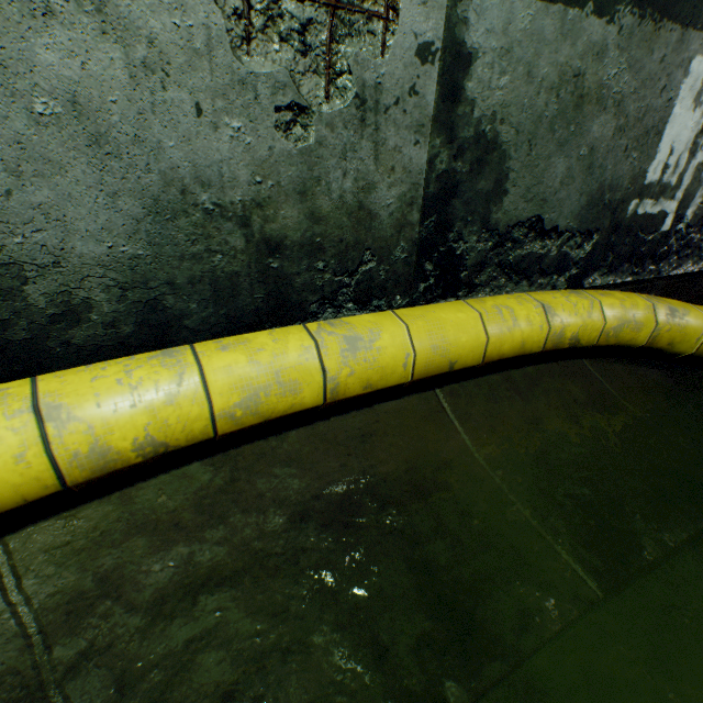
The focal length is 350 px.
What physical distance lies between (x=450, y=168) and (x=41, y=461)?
2.15 metres

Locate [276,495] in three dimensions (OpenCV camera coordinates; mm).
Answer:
(-321, 616, 1498)

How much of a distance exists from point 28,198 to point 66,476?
2.96ft

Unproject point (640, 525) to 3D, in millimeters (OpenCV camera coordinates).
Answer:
(1306, 786, 1586)

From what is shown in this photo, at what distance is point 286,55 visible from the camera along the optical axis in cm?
136

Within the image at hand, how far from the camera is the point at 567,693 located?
1164mm

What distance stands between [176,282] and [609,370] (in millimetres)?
2813

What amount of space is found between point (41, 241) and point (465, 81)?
1.95 meters

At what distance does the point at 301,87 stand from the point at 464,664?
217 cm

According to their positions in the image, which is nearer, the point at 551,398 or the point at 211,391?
the point at 211,391

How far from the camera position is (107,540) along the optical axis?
125 centimetres

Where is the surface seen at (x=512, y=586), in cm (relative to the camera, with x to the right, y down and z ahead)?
(61, 89, 133)

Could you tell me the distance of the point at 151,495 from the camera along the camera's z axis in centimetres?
137

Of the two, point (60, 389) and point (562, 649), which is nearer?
point (60, 389)

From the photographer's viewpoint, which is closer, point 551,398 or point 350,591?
point 350,591

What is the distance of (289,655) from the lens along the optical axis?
1.11m

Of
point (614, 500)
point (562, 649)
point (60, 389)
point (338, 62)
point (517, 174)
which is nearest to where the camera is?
point (60, 389)

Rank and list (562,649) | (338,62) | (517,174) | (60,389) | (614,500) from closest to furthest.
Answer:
1. (60,389)
2. (562,649)
3. (338,62)
4. (614,500)
5. (517,174)

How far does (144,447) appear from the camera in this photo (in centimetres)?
122

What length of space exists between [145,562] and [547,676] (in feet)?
4.73

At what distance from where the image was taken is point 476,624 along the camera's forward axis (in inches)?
47.9

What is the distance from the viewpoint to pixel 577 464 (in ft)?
6.13

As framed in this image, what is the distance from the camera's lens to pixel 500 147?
197 centimetres
